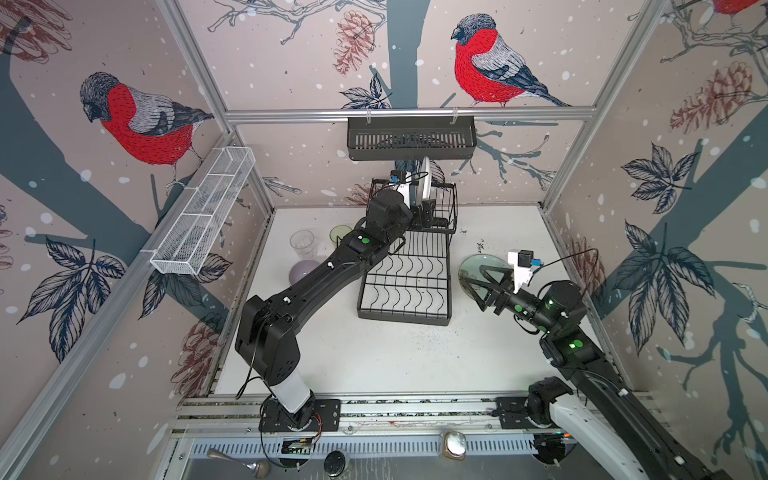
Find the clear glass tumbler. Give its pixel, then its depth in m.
(302, 242), 1.081 m
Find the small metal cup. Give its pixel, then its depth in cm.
(455, 449), 61.3 cm
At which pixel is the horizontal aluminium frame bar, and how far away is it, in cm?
(354, 113), 93.9 cm
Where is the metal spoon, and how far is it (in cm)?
(260, 468), 66.9 cm
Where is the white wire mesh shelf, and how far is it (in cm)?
(189, 239), 73.0 cm
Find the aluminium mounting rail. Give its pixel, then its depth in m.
(361, 413), 0.763 m
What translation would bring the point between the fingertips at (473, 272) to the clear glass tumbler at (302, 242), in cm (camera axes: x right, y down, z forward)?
-53.2, -6.0, 37.5
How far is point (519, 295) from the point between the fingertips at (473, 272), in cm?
11.4
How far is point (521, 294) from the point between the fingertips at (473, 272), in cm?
11.8
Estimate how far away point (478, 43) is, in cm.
82.6
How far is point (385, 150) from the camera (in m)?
1.078
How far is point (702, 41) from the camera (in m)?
0.620
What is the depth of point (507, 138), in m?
1.036
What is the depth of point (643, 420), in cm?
45.6
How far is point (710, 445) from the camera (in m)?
0.630
